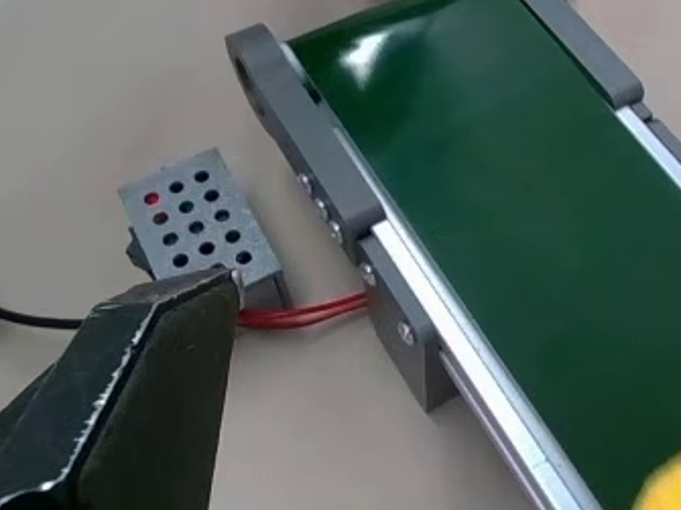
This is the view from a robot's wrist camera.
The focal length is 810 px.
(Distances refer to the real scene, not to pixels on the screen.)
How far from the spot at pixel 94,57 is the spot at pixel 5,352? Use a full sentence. Between the spot at pixel 5,352 and the spot at pixel 94,57, the distance is 13.8 cm.
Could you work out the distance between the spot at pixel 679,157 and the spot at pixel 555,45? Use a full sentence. The 3D distance between the spot at pixel 679,157 and the spot at pixel 555,45 comes to 5.8 cm.
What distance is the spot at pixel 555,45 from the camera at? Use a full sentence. From where the picture was taken, the spot at pixel 555,45 is about 26.7 cm away.
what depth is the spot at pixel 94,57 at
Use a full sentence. From the viewpoint of this photo, the spot at pixel 94,57 is 36.4 cm away.
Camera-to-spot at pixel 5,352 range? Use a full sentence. The distance between the lens and the spot at pixel 5,352 is 29.9 cm.
